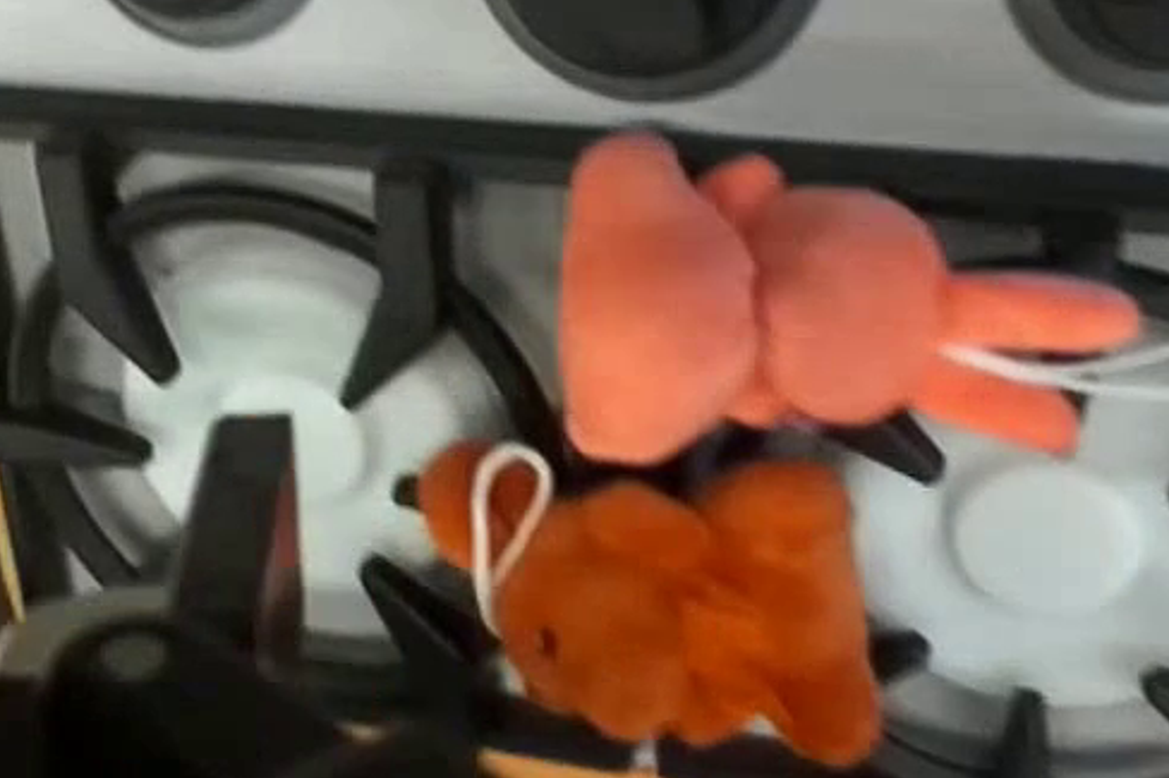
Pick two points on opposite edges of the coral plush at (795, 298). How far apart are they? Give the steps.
Physical size ≈ 8.1 cm
Endpoints: (564, 298), (1124, 298)
Apparent size = 1124 − 564 = 560 px
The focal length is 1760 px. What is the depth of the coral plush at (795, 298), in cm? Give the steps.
Distance = focal length × physical size / apparent size = 1760 × 8.1 / 560 = 25.5 cm
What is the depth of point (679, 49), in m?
0.268
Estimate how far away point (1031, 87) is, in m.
0.273
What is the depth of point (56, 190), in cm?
31.9
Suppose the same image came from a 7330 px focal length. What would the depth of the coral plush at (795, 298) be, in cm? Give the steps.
Distance = focal length × physical size / apparent size = 7330 × 8.1 / 560 = 106.0 cm
